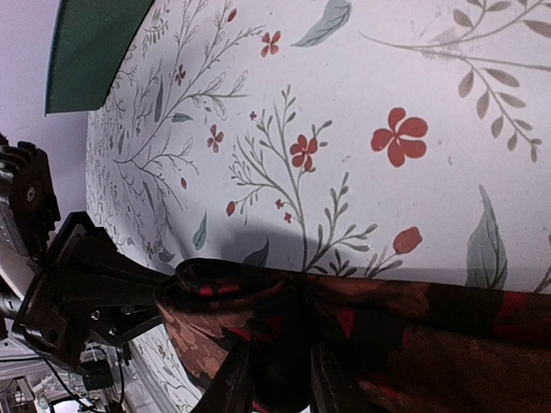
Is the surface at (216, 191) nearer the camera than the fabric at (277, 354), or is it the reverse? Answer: The fabric at (277, 354) is in front.
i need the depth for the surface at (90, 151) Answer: I'd say 42.7 cm.
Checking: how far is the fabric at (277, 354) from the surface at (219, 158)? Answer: My estimate is 9.3 cm.
